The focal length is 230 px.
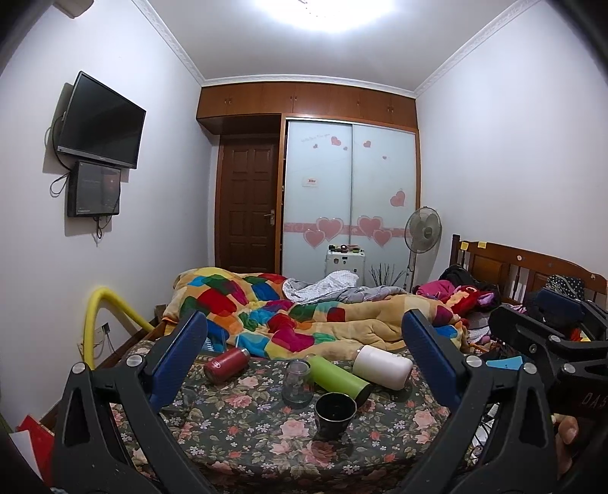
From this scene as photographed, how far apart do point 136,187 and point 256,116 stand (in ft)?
4.931

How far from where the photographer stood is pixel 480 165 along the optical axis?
4.225 feet

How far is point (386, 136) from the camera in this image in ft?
7.458

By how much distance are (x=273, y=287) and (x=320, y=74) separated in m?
2.269

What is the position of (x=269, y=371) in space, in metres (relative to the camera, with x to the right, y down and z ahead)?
(-0.088, 0.323, 0.528)

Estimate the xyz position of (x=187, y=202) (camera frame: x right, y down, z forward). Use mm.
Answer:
(-1262, -461, 2280)

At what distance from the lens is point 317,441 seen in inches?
12.51

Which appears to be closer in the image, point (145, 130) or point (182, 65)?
point (145, 130)

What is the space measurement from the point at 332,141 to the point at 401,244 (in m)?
1.334

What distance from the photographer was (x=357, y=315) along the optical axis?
3.159 ft

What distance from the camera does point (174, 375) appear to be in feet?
0.268

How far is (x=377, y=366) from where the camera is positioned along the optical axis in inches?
18.08

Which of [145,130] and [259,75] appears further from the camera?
[259,75]

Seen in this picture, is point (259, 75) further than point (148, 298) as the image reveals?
Yes

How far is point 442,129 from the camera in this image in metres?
1.749

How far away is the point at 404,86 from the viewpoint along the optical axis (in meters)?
2.057

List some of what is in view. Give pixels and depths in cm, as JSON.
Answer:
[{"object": "toppled green bottle", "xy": [338, 376], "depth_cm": 44.4}, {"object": "flowered bed", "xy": [243, 429], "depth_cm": 33.5}]

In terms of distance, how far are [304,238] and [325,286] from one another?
3.860 feet
